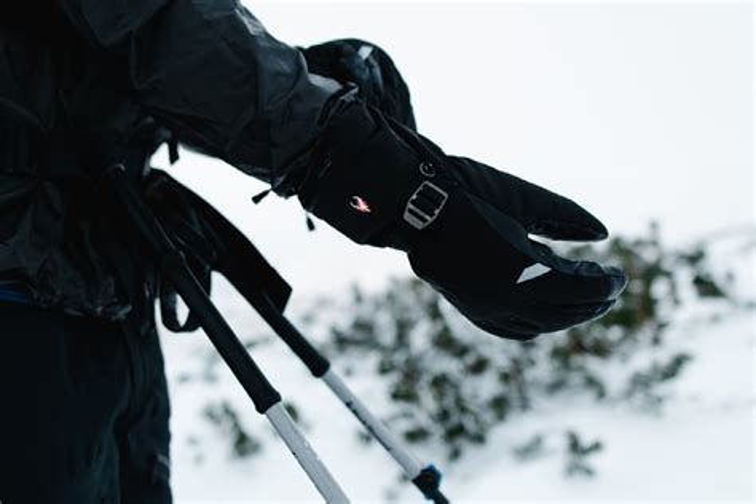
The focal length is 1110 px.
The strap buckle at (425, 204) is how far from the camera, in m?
Around 0.932 meters.
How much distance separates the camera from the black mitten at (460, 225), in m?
Around 0.938 meters.
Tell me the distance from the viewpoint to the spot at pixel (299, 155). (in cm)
Around 93.2 centimeters.
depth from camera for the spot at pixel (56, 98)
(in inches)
Around 38.8 inches.
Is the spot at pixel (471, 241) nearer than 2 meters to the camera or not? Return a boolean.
True
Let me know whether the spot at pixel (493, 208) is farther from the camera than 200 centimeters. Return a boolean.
False
